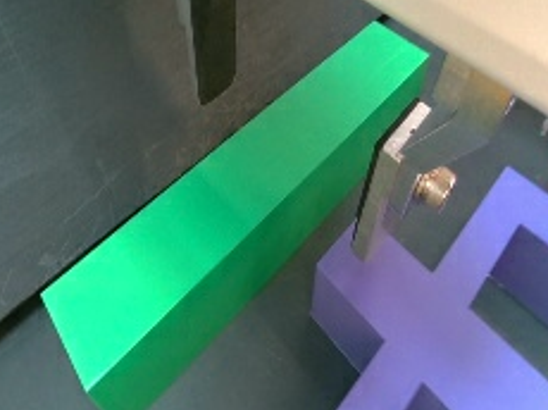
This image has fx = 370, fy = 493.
Seen from the camera, is the motion left or right when the hand shifts sideways from where the purple block near (430, 363) is to where the green bar is?
=> left
A bar sliding in from the left side of the image would reach which one last, the purple block near (430, 363) or the green bar?
=> the purple block
